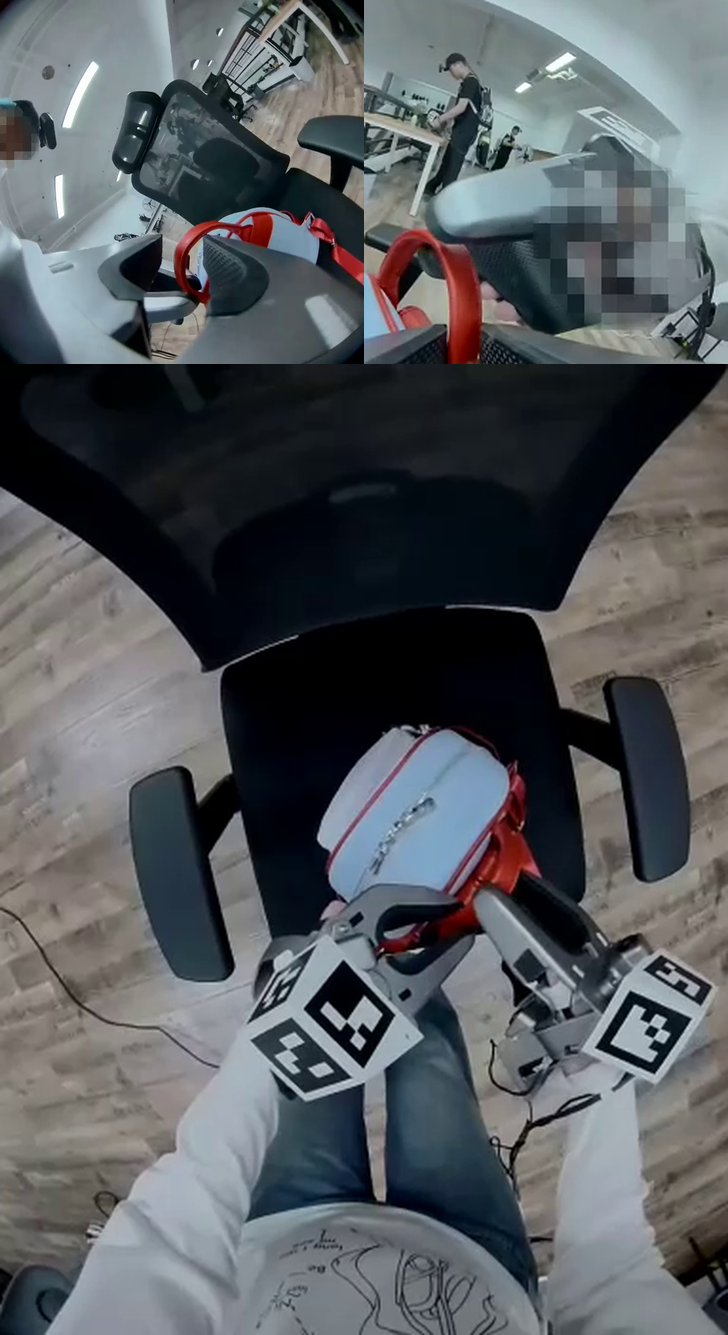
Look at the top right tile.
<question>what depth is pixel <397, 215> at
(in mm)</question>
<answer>1538 mm</answer>
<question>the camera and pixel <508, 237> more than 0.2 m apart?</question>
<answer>no</answer>
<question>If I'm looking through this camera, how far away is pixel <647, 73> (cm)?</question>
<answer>260.4 cm</answer>
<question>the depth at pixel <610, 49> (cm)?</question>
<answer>235.6 cm</answer>
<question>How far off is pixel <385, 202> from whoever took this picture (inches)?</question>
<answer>63.7 in</answer>
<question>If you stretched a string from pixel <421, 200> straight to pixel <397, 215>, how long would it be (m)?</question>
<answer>0.576 m</answer>
